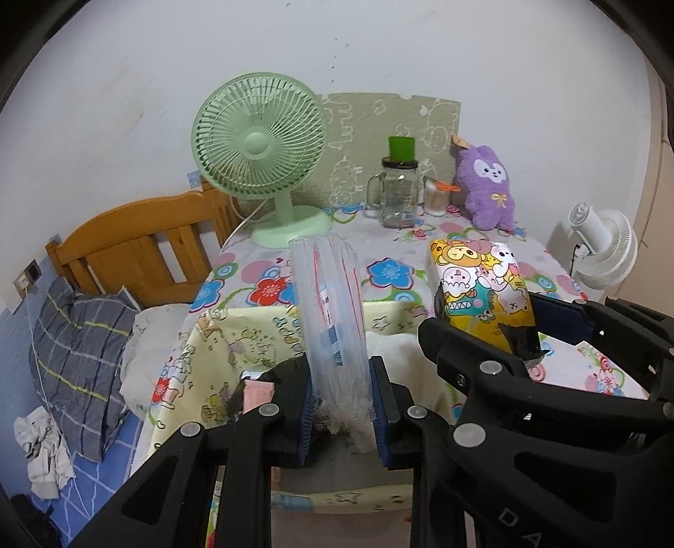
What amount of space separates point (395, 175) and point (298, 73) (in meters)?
0.323

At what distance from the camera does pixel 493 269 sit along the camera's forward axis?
11.7cm

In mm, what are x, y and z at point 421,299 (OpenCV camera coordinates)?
(116, 6, 355)

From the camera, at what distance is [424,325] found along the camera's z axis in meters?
0.107

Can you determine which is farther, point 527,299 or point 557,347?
point 557,347

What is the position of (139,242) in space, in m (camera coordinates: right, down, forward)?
(-0.608, -0.159, 0.601)

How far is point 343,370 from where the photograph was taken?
0.104 metres

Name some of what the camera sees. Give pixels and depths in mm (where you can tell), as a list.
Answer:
- pale yellow fabric storage box (219, 350): 224 mm
- wooden bed headboard (135, 244): 602 mm
- green desk fan (261, 156): 331 mm
- clear plastic pack (333, 312)
- cartoon pack (480, 286): 109 mm
- white fan (603, 248)

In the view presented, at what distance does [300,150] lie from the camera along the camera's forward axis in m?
0.347

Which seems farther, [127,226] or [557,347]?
[127,226]

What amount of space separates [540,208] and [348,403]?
0.888m

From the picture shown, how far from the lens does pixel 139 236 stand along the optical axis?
0.586 meters

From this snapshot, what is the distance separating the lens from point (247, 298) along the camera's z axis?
0.380 m

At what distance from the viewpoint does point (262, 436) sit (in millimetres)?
66

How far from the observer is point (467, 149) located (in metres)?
0.496

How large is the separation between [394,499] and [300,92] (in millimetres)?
446

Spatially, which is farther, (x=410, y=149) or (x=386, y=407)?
(x=410, y=149)

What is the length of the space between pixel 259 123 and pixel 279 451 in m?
0.384
